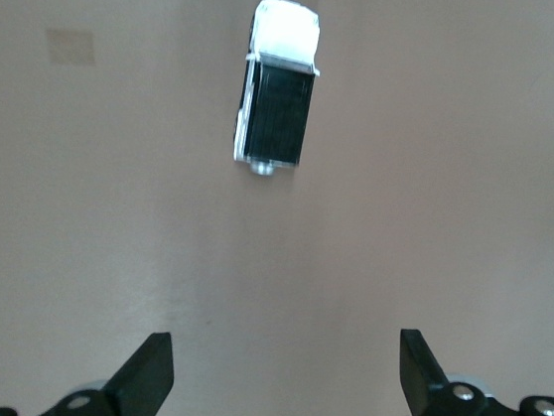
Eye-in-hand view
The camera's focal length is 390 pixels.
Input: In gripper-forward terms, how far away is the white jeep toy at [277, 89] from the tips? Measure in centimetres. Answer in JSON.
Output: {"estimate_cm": 13.3}
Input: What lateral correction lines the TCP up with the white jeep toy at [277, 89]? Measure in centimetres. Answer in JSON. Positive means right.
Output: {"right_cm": -1.6}
